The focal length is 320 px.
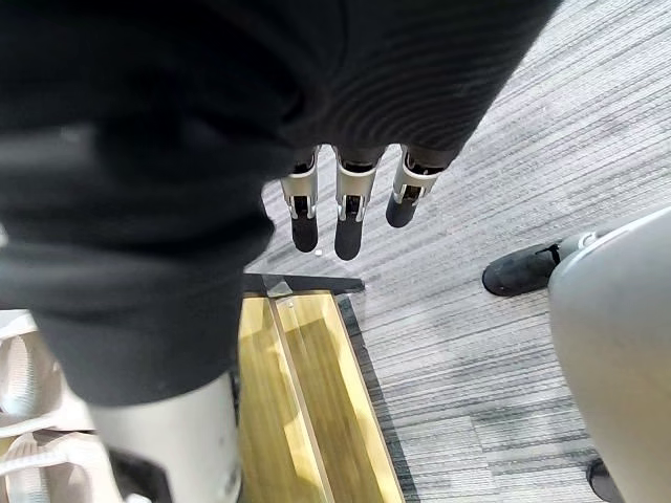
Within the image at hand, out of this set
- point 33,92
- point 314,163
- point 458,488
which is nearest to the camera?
point 33,92

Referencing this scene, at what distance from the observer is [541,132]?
0.484 metres

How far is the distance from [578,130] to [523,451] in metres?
0.488

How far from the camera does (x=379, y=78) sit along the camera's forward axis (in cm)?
6.0

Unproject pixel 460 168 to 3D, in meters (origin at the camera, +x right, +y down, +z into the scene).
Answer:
(0.226, -0.165, 0.533)

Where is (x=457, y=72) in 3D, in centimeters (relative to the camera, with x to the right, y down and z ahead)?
(2.5, -3.7, 6.1)

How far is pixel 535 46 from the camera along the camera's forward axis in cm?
49.1

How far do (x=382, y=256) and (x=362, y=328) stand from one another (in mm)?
144

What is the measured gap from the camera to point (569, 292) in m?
0.156

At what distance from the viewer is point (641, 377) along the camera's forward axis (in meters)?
0.111

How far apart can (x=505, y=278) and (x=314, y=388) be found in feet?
1.162

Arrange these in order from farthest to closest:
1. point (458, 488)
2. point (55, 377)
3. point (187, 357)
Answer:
1. point (458, 488)
2. point (55, 377)
3. point (187, 357)

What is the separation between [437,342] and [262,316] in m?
0.315

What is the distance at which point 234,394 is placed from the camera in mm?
67

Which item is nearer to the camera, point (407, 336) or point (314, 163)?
point (314, 163)

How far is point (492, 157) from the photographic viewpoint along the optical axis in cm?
51.2

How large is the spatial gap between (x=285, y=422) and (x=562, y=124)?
0.574 metres

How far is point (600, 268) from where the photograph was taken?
135mm

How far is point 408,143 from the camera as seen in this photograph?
0.090 metres

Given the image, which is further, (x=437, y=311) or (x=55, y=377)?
(x=437, y=311)

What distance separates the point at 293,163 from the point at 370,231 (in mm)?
548

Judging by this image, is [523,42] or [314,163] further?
[314,163]

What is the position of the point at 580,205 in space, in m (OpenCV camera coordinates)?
(0.366, -0.087, 0.453)
